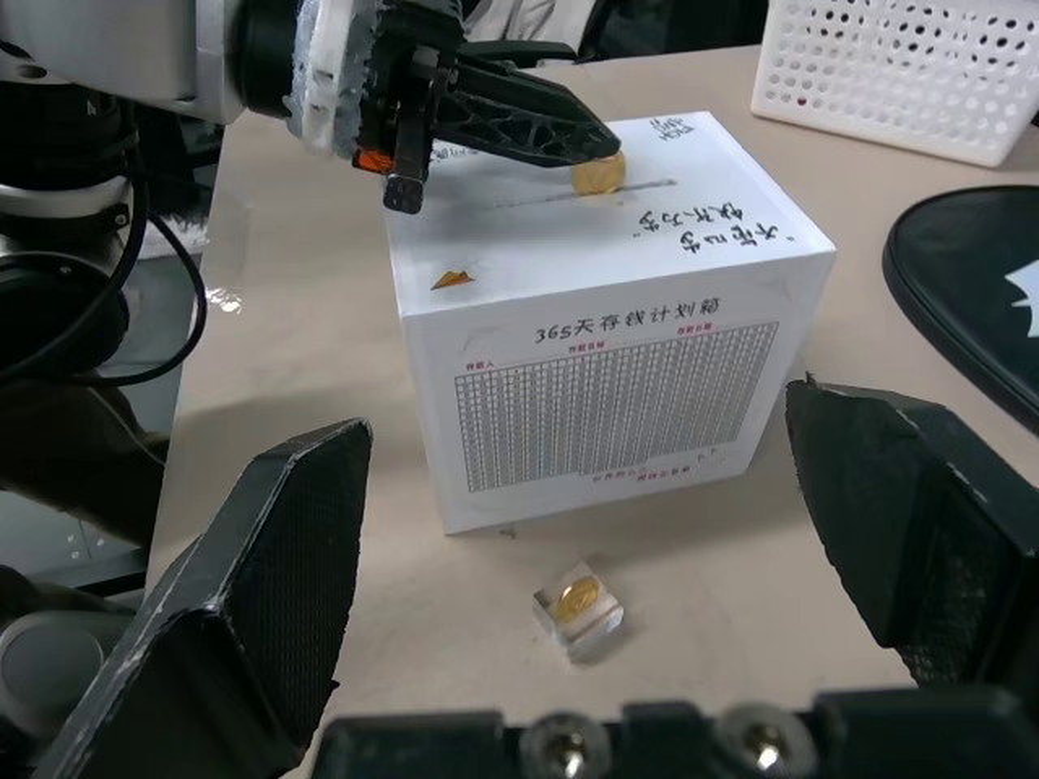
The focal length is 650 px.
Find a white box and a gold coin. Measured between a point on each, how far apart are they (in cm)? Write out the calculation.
White box: at (607, 361), depth ≈ 25.3 cm
Gold coin: at (578, 596), depth ≈ 27.7 cm
Offset in the image plane ≈ 10.1 cm
Depth offset = 27.7 − 25.3 = 2.4 cm
Distance = √(offset in the image plane² + depth offset²) = √(10.1² + 2.4²) = 10.4 cm
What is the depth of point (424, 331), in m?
0.226
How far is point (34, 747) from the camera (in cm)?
35.9
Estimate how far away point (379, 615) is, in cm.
28.9
